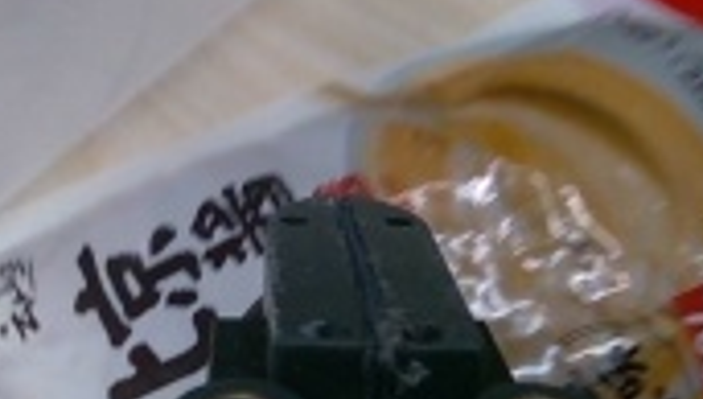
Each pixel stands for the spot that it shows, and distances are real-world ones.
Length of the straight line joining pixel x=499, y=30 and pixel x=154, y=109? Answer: 65 mm
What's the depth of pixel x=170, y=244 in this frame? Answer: 138 mm
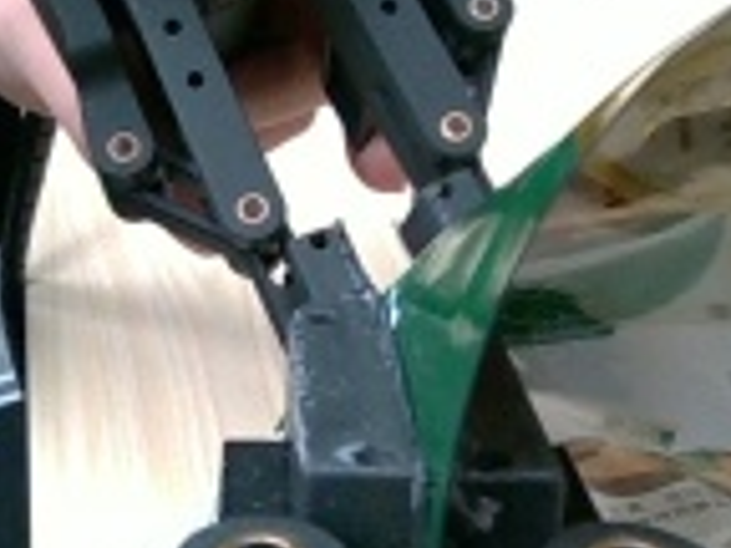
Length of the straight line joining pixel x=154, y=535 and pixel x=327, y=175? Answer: 165 mm
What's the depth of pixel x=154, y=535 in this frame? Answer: 301 mm
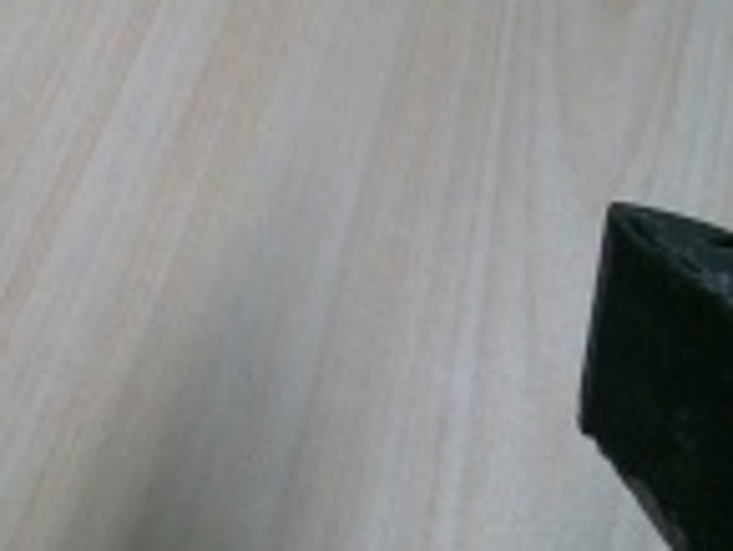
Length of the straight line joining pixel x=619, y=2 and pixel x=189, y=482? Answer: 123 mm
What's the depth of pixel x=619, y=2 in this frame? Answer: 212 mm
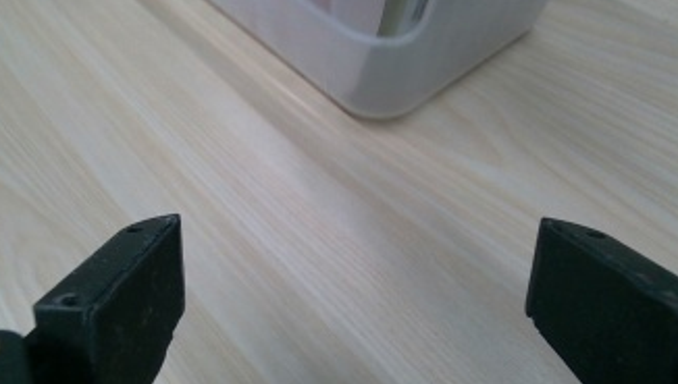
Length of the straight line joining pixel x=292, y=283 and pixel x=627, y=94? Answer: 186 mm
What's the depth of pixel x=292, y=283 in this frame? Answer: 164 mm
